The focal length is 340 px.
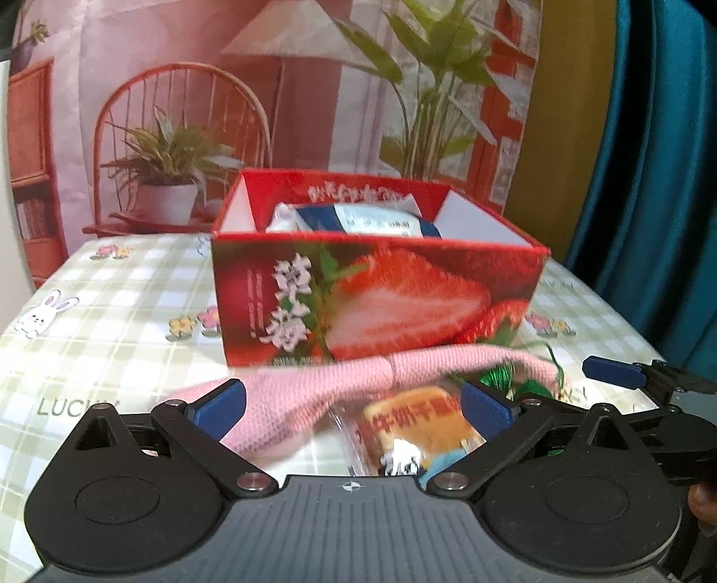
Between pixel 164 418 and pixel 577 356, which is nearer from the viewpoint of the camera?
pixel 164 418

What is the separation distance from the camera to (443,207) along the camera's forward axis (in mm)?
480

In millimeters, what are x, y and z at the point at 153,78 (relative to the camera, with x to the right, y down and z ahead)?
(-393, -434, 458)

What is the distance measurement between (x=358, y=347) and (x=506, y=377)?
0.453 feet

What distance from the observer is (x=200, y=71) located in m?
0.471

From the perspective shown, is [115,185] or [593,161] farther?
[593,161]

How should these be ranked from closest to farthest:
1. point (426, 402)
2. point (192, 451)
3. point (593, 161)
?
point (192, 451) < point (426, 402) < point (593, 161)

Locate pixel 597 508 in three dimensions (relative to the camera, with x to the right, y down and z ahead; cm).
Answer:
(4.7, 4.0, 4.1)

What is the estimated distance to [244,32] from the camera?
43.8 centimetres

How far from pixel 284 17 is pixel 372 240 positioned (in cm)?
52.1

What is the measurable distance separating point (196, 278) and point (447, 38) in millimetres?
608

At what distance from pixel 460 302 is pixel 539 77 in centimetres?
61.0

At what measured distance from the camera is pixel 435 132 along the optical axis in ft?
1.894

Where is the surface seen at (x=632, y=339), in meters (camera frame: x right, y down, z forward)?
(0.453, 0.066, 0.394)

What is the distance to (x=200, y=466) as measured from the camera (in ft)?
0.206

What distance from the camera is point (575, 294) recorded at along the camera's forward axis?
19.63 inches

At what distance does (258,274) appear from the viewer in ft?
0.784

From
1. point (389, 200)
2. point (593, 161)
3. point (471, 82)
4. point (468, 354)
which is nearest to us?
point (468, 354)

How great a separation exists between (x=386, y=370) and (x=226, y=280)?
143 millimetres

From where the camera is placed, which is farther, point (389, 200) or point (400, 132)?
point (400, 132)

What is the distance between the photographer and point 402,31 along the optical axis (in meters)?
0.463

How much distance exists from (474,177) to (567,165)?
0.274 metres

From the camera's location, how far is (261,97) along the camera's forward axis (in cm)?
51.9
